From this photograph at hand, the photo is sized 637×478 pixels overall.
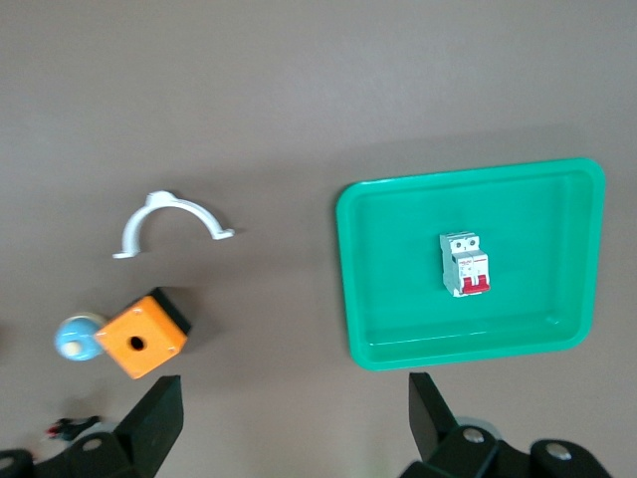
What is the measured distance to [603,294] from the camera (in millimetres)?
540

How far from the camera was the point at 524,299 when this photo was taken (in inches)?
21.23

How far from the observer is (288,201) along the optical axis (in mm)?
493

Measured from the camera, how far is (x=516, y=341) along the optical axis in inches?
21.18

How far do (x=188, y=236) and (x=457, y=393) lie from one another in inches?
17.93

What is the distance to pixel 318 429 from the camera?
0.595 meters

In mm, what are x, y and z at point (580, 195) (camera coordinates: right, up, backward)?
(333, 58, -489)

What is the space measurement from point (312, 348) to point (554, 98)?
1.481ft

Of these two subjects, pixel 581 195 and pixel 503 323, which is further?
pixel 503 323

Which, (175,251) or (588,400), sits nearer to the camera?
(175,251)

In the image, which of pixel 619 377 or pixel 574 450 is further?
pixel 619 377

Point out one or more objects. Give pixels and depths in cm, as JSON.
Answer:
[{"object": "rigid circuit breaker", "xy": [464, 265], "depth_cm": 45.6}, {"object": "green tray", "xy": [353, 299], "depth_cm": 50.3}]

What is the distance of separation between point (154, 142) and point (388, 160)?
0.947 ft

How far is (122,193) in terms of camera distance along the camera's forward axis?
485 mm

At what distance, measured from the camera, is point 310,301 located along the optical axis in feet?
1.749

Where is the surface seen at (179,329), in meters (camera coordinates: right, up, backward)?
(-0.187, -0.117, -0.507)

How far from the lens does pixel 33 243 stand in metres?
0.500

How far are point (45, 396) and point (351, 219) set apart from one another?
20.62 inches
